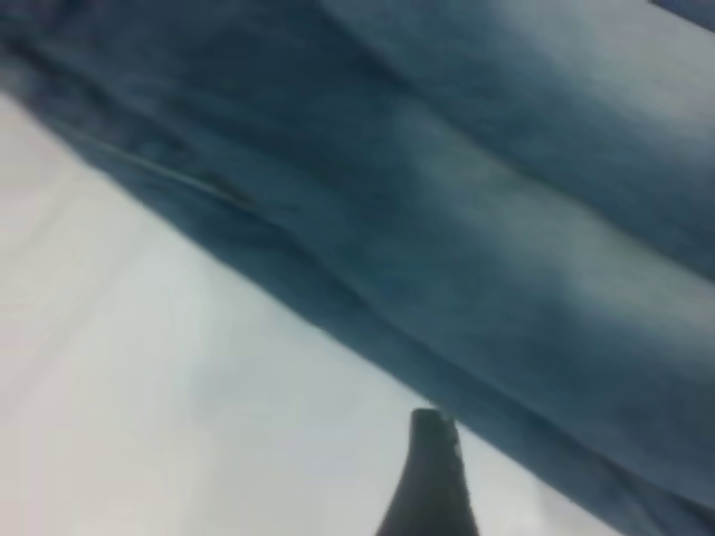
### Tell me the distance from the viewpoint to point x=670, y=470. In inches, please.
8.9 in

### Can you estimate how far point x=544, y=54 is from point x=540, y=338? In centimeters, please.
11.5 cm

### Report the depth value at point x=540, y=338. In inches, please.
9.7 in

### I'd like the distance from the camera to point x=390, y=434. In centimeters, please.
26.4 cm

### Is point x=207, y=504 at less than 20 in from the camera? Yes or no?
yes

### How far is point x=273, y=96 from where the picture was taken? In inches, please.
11.9 in

